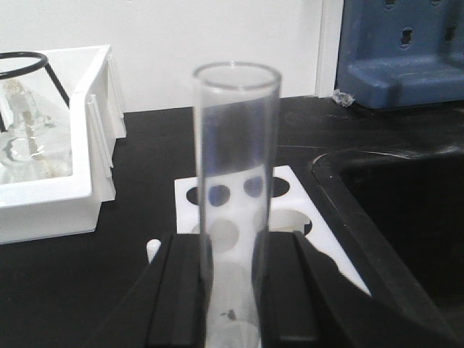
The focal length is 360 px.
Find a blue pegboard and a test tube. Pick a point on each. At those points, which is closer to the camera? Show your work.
Blue pegboard: pixel (402, 52), depth ≈ 53.4 cm
Test tube: pixel (235, 112), depth ≈ 8.1 cm
Compare the depths: 8.1 < 53.4
Closer to the camera: test tube
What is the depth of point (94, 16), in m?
0.475
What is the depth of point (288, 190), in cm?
25.4
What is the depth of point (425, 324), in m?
0.228
